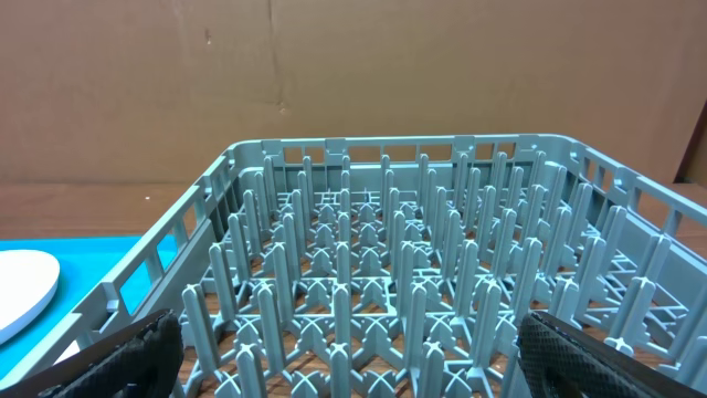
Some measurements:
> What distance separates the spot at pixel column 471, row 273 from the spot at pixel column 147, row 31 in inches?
22.5
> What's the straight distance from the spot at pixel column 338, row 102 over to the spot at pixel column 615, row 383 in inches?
21.7
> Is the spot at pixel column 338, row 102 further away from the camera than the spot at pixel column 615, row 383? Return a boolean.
true
